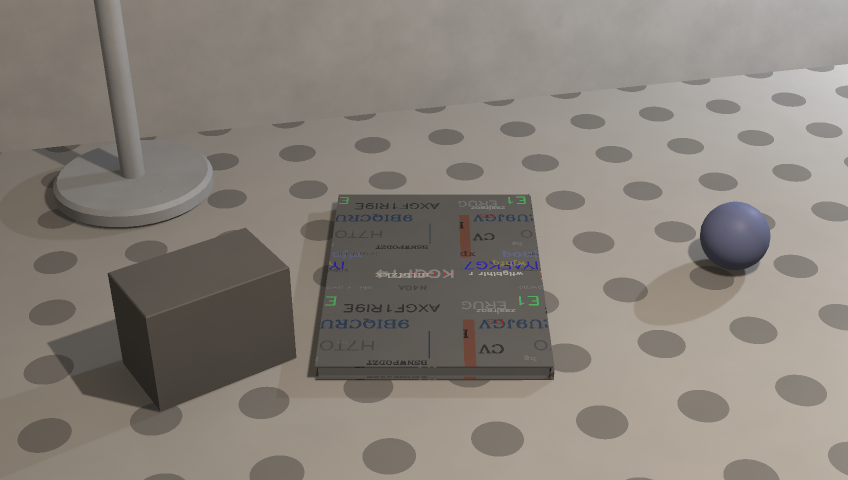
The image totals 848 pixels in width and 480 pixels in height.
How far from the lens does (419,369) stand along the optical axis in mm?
658

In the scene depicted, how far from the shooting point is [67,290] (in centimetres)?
73.8

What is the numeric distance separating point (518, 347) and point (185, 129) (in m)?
0.675

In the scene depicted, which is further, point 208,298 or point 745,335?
point 745,335

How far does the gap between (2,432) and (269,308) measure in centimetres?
15.3

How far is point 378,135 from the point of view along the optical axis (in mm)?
917

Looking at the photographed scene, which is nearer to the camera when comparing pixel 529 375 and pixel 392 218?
pixel 529 375

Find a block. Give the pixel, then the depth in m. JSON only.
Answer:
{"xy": [203, 316], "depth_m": 0.626}

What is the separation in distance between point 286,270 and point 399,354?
7.9cm

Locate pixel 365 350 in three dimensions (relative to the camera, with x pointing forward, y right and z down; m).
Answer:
(0.667, -0.033, 0.062)

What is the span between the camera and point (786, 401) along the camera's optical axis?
2.107 ft

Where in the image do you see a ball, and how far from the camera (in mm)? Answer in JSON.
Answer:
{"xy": [735, 235], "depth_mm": 726}

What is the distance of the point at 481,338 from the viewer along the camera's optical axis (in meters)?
0.676

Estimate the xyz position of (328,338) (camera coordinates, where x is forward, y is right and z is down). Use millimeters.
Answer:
(677, -54, 56)

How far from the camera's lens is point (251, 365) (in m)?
0.660

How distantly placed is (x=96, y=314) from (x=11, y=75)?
546 mm

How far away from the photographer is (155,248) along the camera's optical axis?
0.779 meters

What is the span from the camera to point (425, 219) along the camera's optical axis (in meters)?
0.790
